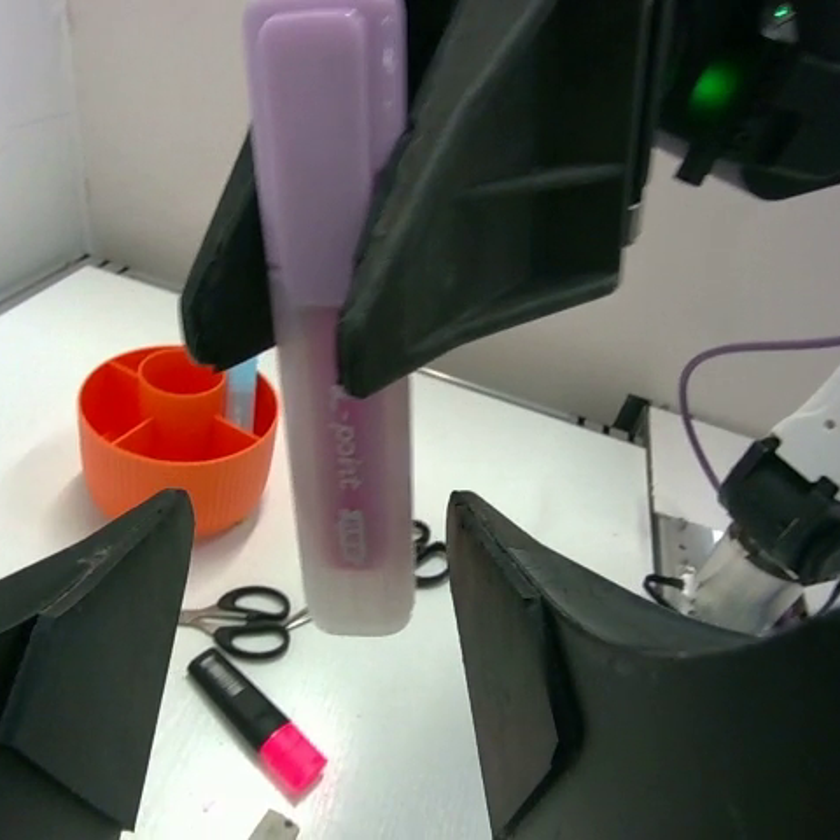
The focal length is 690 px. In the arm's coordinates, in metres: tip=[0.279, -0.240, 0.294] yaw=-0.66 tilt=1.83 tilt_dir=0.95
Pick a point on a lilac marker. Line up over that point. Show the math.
Lilac marker: pixel (328, 86)
Going straight down, the gripper lands at: (315, 503)
Gap right in the picture ≈ -0.009 m
Gap up in the picture ≈ -0.012 m, ignoring height (the point only appears above the landing spot because of the viewpoint)
Picture right, in the arm's axes = (cos(yaw), sin(yaw)) = (cos(-0.66), sin(-0.66)) = (0.790, -0.613)
Picture up, in the arm's axes = (-sin(yaw), cos(yaw)) = (0.613, 0.790)
Move = gap right × picture right + gap up × picture up = -0.009 × (0.790, -0.613) + (-0.012) × (0.613, 0.790) = (-0.014, -0.004) m
New position = tip + move = (0.279, -0.240) + (-0.014, -0.004) = (0.265, -0.244) m
Length of the move = √((-0.014)² + (-0.004)²) = 0.015 m
Already lined up (within 0.02 m)? 0.015 < 0.02, so yes
